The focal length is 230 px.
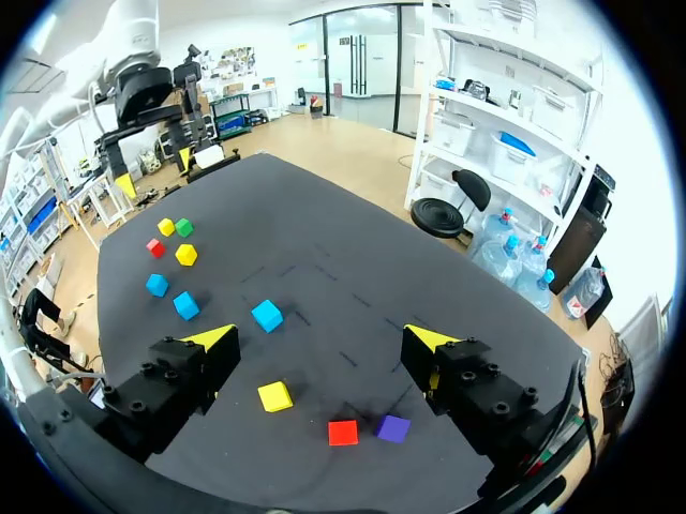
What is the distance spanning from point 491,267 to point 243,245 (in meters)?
1.049

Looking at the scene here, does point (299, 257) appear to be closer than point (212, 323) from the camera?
No

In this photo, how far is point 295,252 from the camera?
1.358ft

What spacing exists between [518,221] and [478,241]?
0.332 meters

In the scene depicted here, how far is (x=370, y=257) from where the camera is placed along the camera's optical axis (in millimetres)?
400

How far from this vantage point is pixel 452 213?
1.112 metres

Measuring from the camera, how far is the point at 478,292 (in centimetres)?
33.5

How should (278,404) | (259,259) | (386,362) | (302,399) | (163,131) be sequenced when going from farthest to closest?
(163,131)
(259,259)
(386,362)
(302,399)
(278,404)

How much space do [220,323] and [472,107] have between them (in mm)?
1884

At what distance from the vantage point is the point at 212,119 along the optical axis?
111.19 inches

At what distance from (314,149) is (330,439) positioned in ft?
9.202

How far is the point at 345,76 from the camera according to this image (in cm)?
295.2

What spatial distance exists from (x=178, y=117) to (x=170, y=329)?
337 millimetres

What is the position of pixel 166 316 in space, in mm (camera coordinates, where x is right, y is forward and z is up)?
(-283, 311, -118)

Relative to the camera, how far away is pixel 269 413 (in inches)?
8.70

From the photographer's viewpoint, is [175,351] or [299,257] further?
[299,257]

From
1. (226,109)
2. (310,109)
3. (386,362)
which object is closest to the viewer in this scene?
(386,362)

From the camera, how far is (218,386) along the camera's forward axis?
0.072 meters

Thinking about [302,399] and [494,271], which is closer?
[302,399]

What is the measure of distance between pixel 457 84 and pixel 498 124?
16.72 inches

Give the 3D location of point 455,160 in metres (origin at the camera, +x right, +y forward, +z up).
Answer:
(0.796, 1.184, 0.563)

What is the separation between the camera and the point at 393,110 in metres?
2.895

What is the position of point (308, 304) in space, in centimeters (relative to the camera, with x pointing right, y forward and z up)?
(-3.0, 33.7, -8.4)
